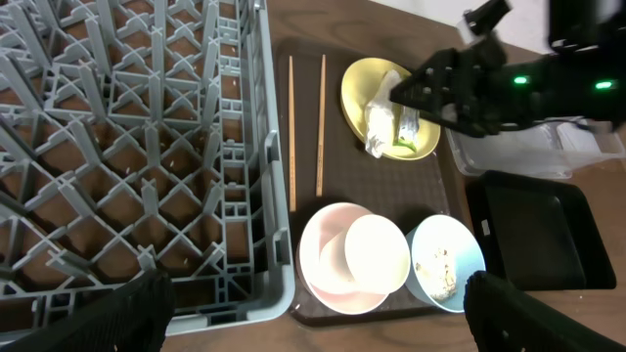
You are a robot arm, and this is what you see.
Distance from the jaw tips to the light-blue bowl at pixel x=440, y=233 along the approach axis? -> 294 mm from the fingertips.
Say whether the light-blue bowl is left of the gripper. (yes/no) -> No
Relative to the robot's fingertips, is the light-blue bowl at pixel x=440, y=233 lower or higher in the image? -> The light-blue bowl at pixel x=440, y=233 is higher in the image.
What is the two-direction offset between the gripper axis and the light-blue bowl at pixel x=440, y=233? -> Move the gripper 176 mm to the right and 195 mm down.
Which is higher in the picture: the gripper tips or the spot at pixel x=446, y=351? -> The gripper tips are higher in the picture.
